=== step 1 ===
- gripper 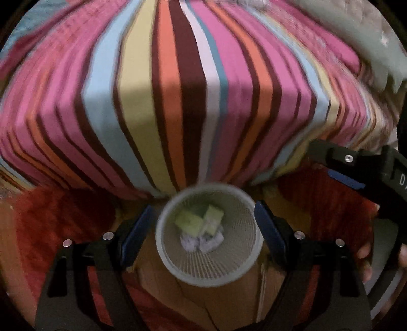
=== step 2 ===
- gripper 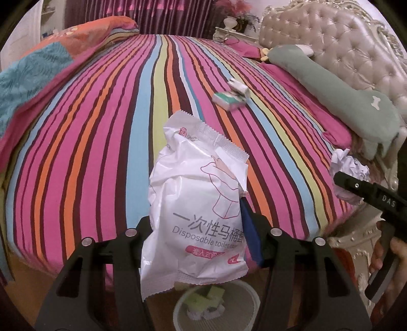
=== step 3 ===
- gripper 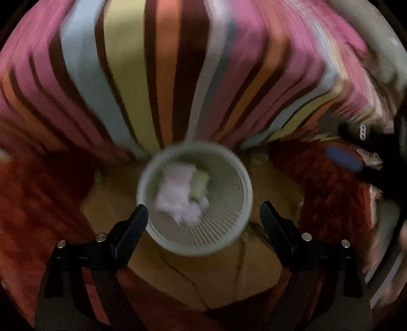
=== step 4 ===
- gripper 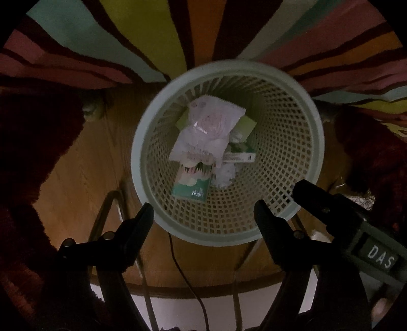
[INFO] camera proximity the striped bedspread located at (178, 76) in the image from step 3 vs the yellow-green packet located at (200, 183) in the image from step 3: The striped bedspread.
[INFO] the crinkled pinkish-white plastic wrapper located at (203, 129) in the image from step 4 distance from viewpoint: 9.1 in.
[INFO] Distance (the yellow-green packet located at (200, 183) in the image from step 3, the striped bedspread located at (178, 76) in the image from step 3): 14.4 in.
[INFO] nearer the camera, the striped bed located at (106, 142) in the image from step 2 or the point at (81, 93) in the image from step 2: The striped bed located at (106, 142) in the image from step 2.
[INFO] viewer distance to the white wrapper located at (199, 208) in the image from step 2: 3.3 in.
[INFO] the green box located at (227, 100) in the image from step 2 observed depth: 12.9 in.
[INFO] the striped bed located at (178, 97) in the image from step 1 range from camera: 5.2 in.
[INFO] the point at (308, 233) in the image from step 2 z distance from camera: 8.2 in.
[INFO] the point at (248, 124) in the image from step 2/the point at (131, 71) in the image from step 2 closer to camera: The point at (248, 124) in the image from step 2.
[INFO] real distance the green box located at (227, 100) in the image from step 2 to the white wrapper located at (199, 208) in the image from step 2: 11.8 in.
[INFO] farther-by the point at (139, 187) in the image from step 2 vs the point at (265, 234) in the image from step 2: 4.6 in.
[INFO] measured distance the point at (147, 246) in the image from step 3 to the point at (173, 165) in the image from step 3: 13.2 in.
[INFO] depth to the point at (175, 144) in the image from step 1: 7.2 in.
